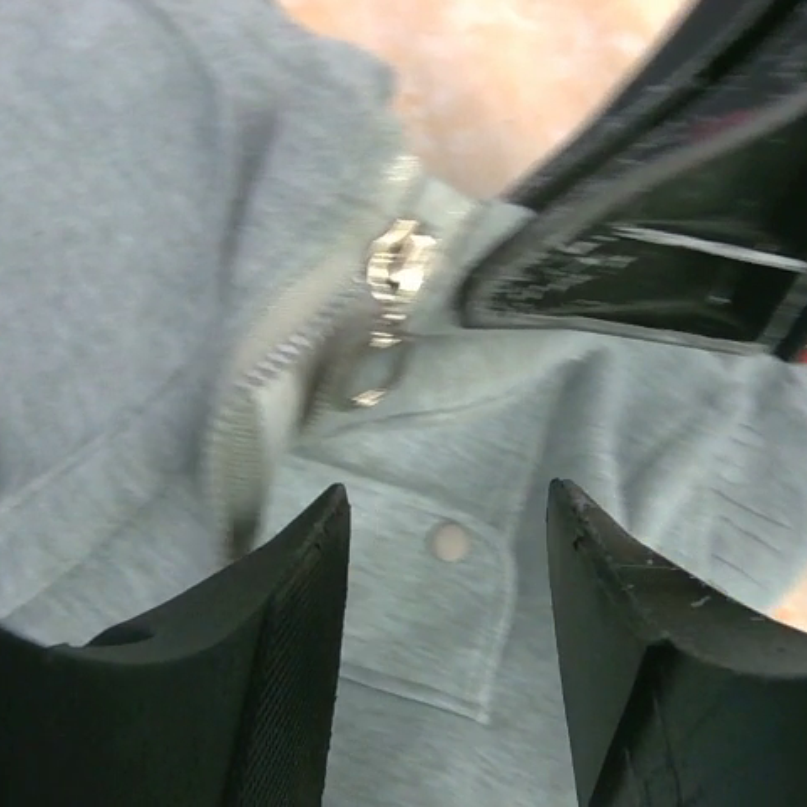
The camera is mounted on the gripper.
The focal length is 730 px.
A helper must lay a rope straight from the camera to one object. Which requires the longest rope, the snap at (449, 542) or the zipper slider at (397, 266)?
The snap
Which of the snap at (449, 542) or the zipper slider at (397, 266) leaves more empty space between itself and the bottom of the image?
The zipper slider
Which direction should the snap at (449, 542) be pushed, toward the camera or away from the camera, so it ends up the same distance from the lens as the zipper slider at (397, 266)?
Toward the camera
